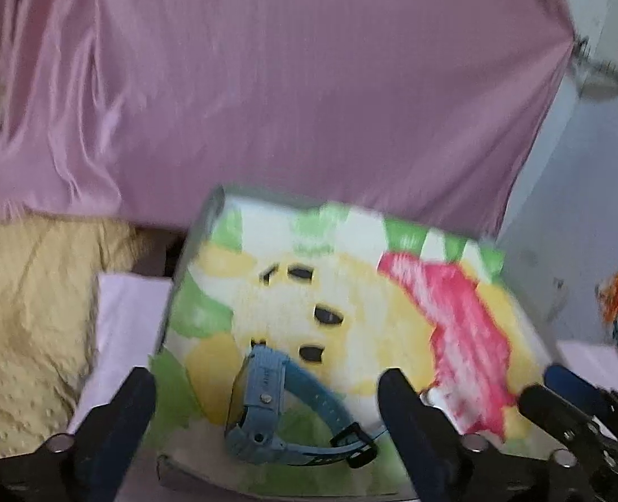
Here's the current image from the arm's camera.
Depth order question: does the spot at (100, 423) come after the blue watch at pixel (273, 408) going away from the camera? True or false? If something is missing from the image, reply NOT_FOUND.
false

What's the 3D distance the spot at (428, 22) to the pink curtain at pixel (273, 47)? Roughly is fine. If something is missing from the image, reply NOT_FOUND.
around 0.44m

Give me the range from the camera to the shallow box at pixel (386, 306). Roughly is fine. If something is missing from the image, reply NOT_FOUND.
around 0.29m

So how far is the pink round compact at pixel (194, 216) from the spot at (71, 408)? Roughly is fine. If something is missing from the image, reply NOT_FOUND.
NOT_FOUND

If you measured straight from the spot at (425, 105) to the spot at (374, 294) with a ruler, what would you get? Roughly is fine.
around 0.81m

